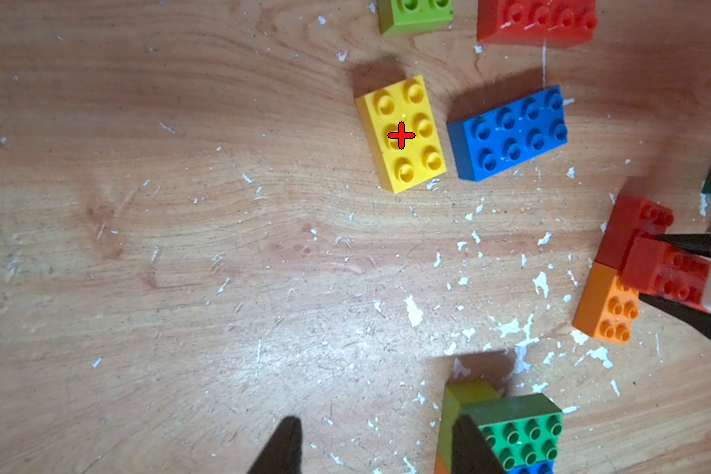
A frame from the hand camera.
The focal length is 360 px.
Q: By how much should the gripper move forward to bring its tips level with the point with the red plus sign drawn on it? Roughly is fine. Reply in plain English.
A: That'd be 12 cm.
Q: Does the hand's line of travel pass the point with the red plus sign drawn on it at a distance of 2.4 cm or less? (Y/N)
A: N
